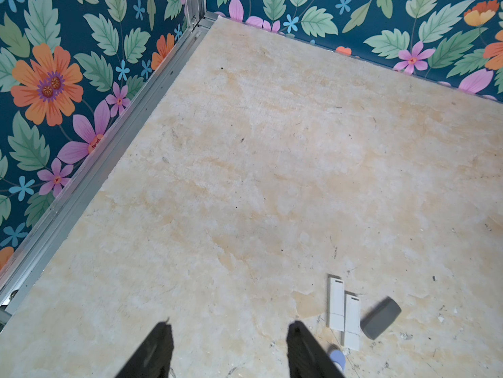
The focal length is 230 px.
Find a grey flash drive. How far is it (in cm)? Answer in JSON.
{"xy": [380, 317], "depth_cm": 27.0}
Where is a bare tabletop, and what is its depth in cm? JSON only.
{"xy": [270, 175], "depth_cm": 34.7}
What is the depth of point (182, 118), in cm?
38.4
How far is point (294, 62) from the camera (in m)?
0.455
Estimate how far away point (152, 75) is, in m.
0.460
